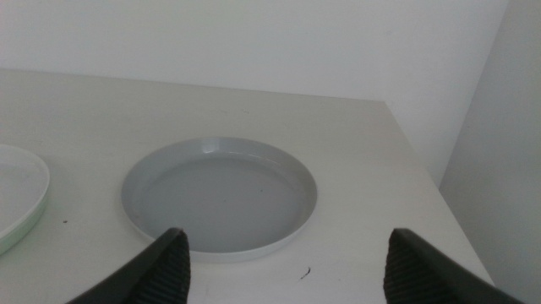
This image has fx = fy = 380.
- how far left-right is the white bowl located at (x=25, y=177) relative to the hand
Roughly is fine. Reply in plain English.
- Around 0.26 meters left.
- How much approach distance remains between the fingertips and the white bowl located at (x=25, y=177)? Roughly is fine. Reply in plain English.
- 0.25 meters or so.
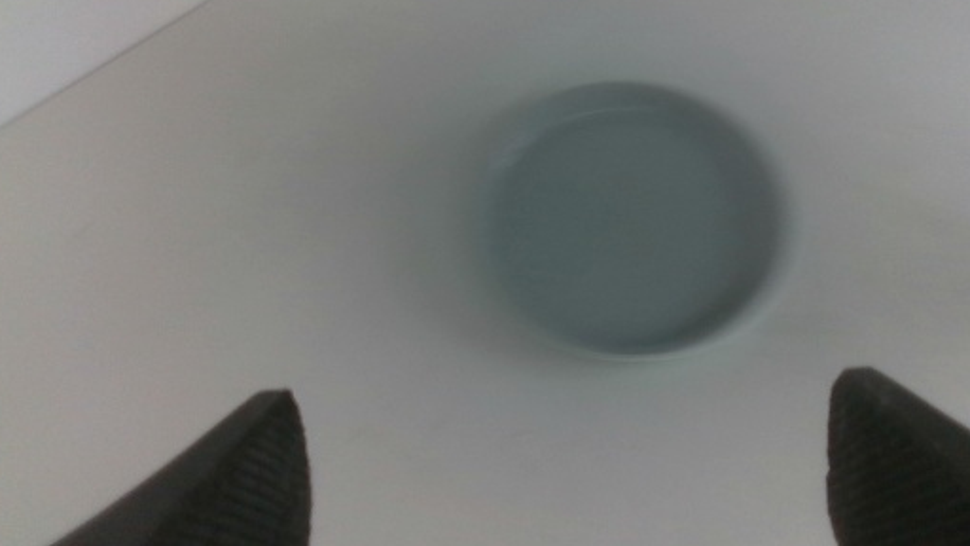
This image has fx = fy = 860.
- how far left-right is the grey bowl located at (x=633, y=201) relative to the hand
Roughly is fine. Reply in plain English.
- Around 0.05 meters right.
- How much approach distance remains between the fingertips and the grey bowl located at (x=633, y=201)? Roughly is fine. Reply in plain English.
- 0.40 meters or so.
